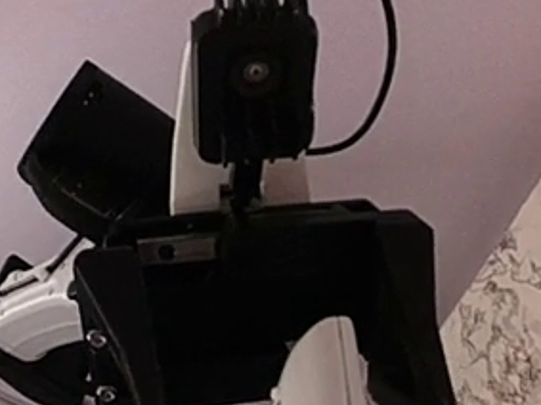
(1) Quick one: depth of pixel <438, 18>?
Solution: 72.1 centimeters
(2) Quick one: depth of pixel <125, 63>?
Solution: 72.1 centimeters
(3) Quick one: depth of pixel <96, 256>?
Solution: 20.0 centimeters
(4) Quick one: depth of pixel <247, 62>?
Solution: 19.3 centimeters
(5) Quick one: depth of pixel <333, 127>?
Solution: 74.4 centimeters
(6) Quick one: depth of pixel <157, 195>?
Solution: 29.0 centimeters
